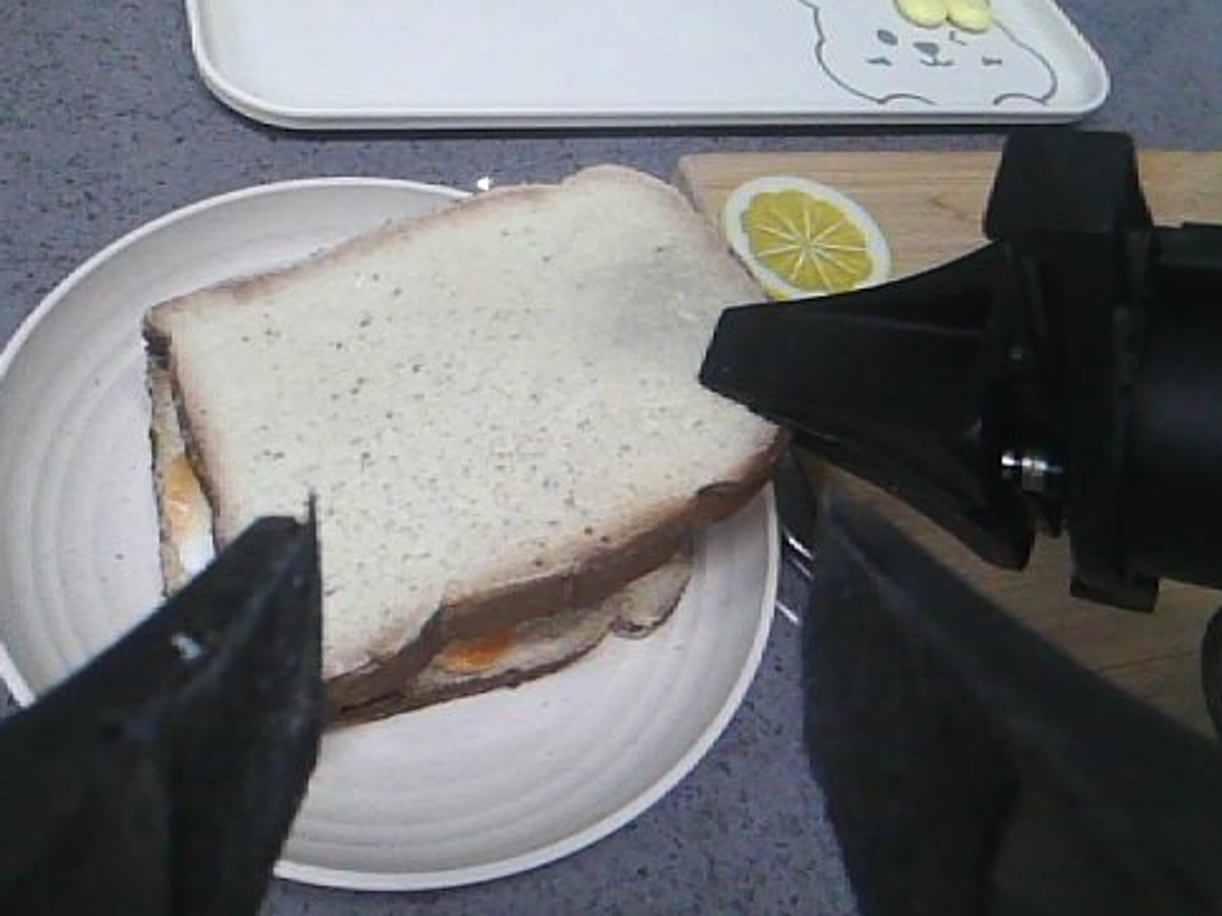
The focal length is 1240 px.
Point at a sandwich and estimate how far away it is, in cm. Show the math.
Pixel: (469, 380)
Edges: (160, 554), (696, 370)
Size in the image = √((696 − 160)² + (554 − 370)²) = 567 px
Actual size ≈ 13.1 cm
Depth = focal length × actual size ÷ size in the image = 1240 × 13.1 ÷ 567 = 28.6 cm
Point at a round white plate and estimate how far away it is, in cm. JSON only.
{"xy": [487, 785], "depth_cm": 28.1}
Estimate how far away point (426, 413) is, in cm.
28.7
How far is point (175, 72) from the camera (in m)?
0.415
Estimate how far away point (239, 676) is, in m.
0.090
